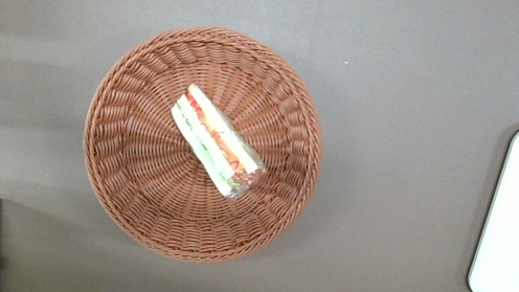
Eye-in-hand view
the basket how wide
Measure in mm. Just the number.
289
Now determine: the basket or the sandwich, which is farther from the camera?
basket
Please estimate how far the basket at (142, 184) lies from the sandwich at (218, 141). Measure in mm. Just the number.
154
